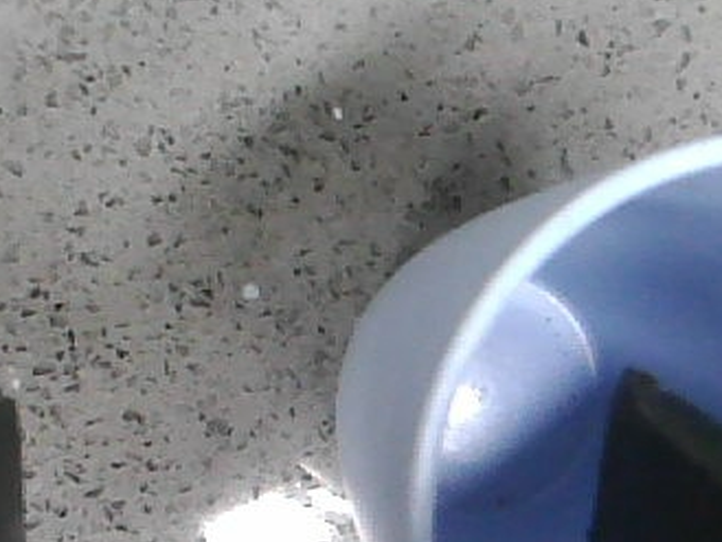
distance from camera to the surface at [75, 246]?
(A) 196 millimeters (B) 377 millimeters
(A)
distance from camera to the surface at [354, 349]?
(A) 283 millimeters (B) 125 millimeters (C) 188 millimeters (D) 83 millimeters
(C)
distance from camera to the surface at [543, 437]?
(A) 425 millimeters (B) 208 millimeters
(B)
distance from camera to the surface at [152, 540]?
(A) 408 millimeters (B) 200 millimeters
(B)
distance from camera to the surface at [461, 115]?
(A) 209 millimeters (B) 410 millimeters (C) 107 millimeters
(A)
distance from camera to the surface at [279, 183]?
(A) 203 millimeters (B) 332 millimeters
(A)
